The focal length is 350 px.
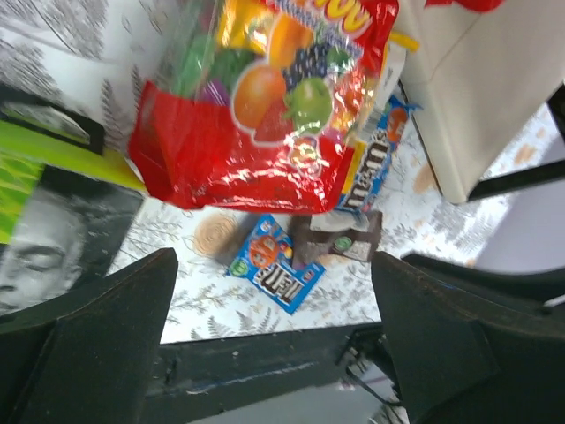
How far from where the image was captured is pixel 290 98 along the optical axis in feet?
0.658

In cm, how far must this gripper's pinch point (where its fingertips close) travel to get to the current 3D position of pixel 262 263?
16.3

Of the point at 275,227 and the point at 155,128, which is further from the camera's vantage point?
the point at 275,227

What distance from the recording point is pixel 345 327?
51.1 centimetres

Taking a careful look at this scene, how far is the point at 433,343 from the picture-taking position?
8.9cm

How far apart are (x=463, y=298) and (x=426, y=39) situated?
262 mm

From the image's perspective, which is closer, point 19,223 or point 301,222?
point 19,223

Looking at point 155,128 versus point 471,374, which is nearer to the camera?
point 471,374

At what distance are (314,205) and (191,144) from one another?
10.4 cm

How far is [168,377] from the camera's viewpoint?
338 millimetres

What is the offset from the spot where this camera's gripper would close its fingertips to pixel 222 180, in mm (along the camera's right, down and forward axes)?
(-28, -38, 47)

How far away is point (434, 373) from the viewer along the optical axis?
8.9 centimetres

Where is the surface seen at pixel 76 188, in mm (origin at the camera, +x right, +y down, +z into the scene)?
(-91, -12, 156)

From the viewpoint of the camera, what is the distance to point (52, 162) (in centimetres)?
14.6

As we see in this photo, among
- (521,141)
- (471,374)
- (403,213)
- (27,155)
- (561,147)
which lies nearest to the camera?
(471,374)

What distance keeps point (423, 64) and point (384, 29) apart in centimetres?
10.5

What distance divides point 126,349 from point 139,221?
0.504ft

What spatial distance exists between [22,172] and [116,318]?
0.294ft

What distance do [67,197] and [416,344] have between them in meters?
0.154

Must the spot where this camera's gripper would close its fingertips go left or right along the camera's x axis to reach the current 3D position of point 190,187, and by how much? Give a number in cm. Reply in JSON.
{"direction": "left", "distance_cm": 4.3}

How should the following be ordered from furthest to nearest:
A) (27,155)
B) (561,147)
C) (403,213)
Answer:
(561,147) > (403,213) > (27,155)

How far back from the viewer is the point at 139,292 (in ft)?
0.359

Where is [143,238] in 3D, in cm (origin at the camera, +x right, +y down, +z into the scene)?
(-9.5, 1.6, 24.9)

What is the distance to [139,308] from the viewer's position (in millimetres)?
109

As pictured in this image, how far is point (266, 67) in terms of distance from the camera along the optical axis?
0.180 meters

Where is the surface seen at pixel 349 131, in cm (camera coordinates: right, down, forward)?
(5.0, -5.7, 23.6)

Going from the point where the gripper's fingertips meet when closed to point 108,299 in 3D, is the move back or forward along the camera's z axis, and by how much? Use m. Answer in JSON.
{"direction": "back", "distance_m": 0.060}
